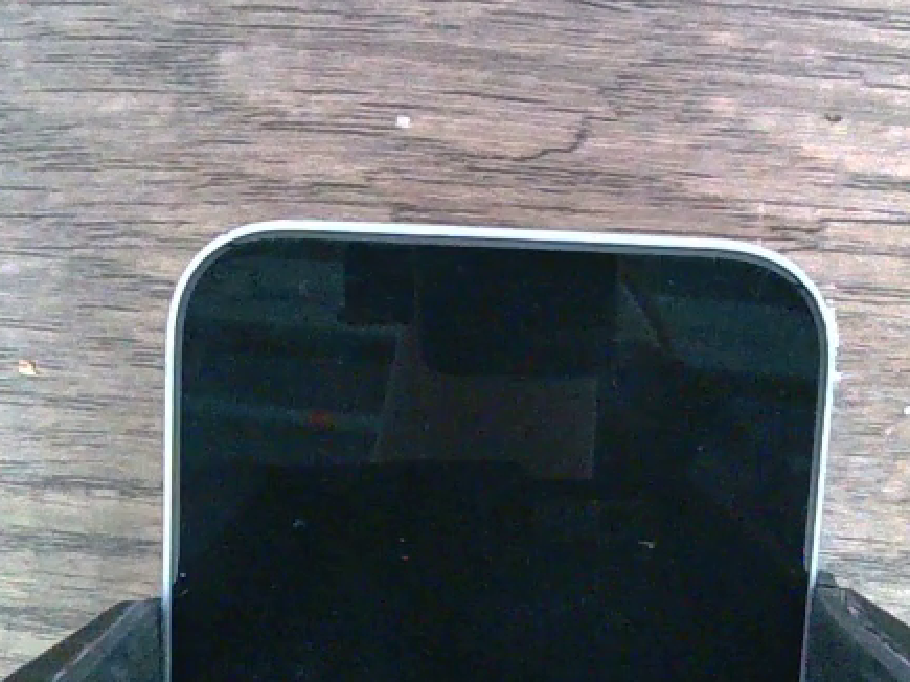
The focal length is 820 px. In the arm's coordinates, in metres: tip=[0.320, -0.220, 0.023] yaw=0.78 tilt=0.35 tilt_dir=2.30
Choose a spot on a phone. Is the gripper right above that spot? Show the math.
Phone: pixel (496, 475)
Where the gripper would land: (484, 644)
Gap right in the image ≈ 0.002 m
Gap up in the image ≈ 0.022 m
Image right, in the arm's axes = (cos(yaw), sin(yaw)) = (cos(0.78), sin(0.78)) = (0.711, 0.703)
Image up, in the arm's axes = (-sin(yaw), cos(yaw)) = (-0.703, 0.711)
Move = gap right × image right + gap up × image up = 0.002 × (0.711, 0.703) + 0.022 × (-0.703, 0.711) = (-0.014, 0.017) m
Target = tip + move = (0.320, -0.220) + (-0.014, 0.017) = (0.306, -0.203) m
Distance to move = √((-0.014)² + 0.017²) = 0.022 m
Lined up (within 0.02 m)? 0.022 ≥ 0.02, so no
